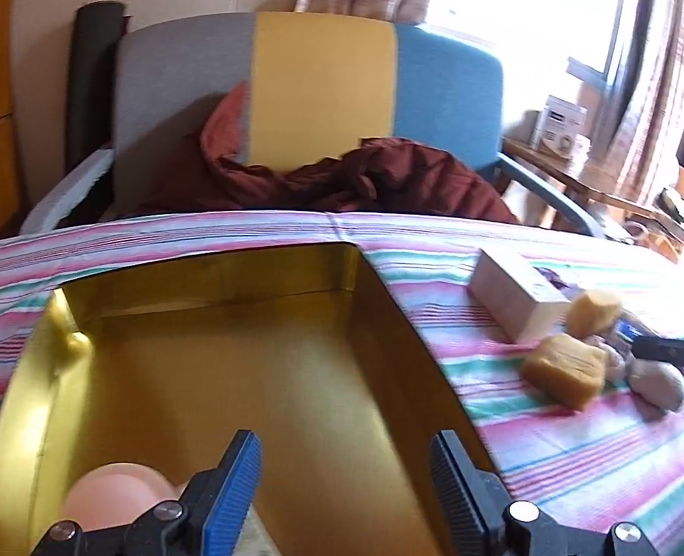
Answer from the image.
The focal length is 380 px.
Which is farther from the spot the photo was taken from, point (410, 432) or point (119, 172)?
point (119, 172)

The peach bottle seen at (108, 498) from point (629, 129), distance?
79.2 in

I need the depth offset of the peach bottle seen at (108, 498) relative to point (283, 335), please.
-6.3 in

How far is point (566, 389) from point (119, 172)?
41.7 in

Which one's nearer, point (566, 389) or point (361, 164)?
point (566, 389)

